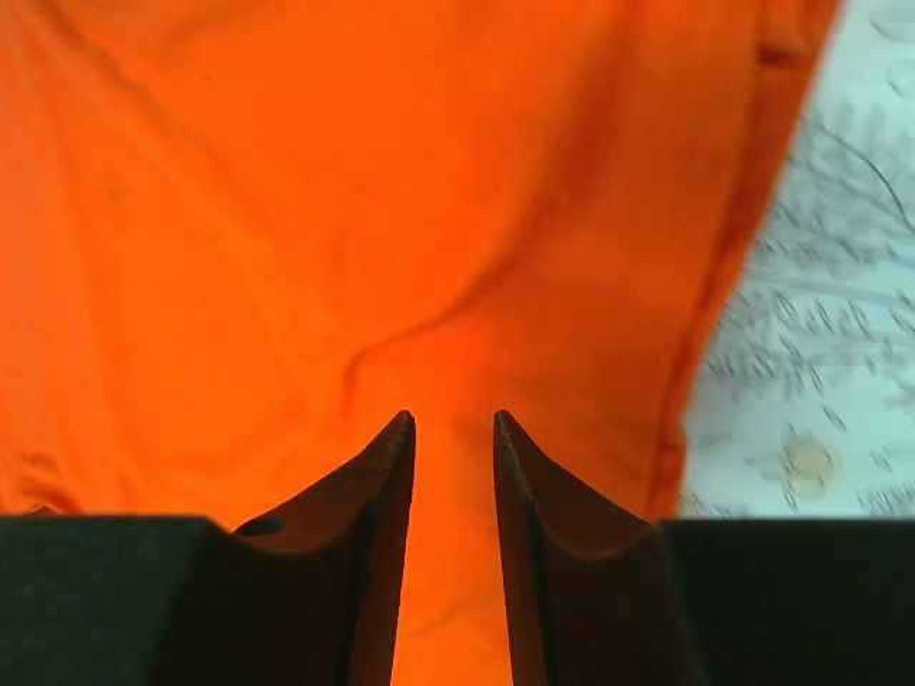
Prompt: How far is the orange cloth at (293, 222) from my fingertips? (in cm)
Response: 11.2 cm

